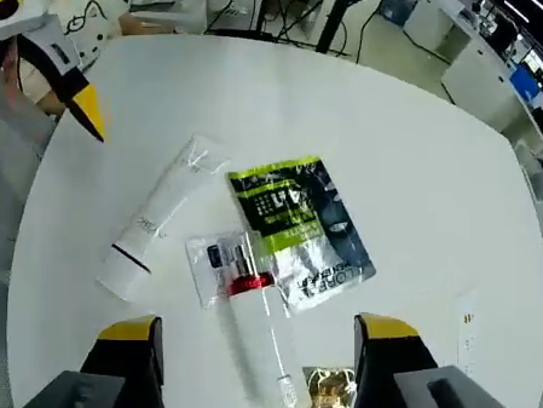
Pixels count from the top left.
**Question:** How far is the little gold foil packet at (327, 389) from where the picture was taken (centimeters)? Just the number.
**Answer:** 20.3

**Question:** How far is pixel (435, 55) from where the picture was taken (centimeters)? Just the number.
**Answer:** 248.4

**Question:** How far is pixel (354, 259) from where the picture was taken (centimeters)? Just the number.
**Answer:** 26.5

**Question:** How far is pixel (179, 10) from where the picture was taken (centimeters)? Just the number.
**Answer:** 109.1

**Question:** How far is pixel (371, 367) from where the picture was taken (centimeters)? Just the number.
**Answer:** 6.8

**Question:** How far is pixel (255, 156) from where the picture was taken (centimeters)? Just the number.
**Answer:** 29.4

